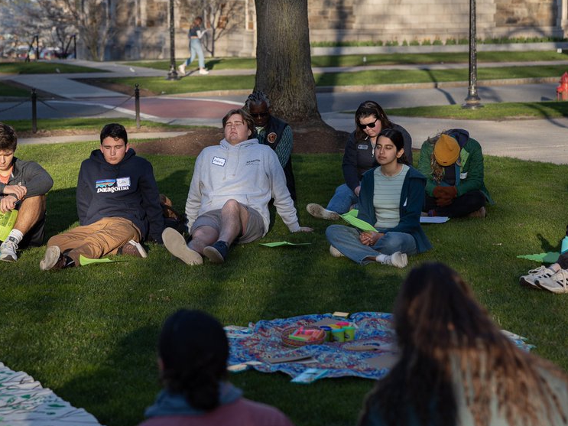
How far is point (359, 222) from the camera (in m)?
8.65
